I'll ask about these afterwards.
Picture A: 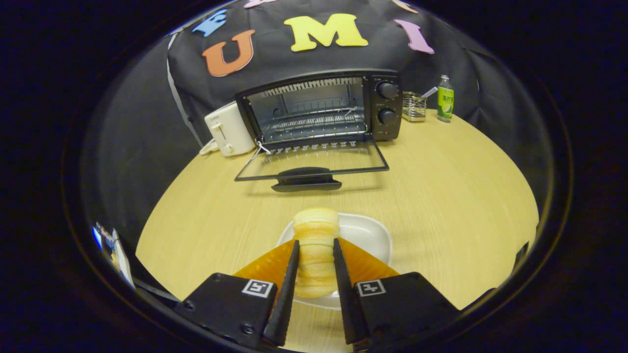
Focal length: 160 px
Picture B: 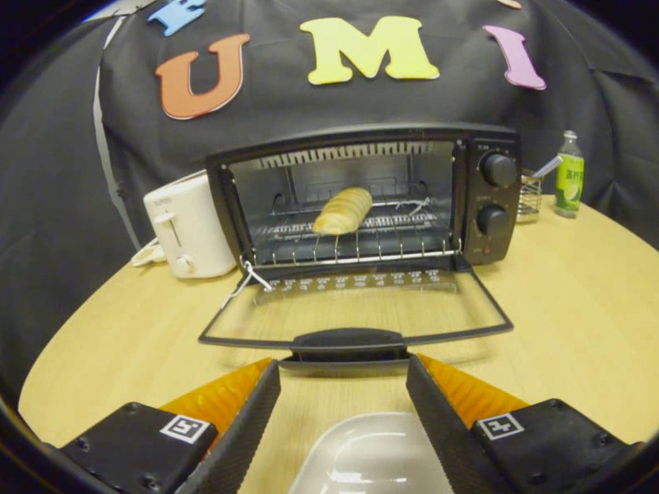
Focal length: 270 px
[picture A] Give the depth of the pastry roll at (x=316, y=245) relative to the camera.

~13.0 centimeters

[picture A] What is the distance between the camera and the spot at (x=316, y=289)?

~10.2 centimeters

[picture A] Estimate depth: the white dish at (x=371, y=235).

~17.3 centimeters

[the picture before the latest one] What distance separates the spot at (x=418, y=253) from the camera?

~14.5 centimeters

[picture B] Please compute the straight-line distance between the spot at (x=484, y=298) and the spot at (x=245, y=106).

~71.2 centimeters

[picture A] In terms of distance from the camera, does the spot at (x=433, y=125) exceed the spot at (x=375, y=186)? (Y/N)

Y

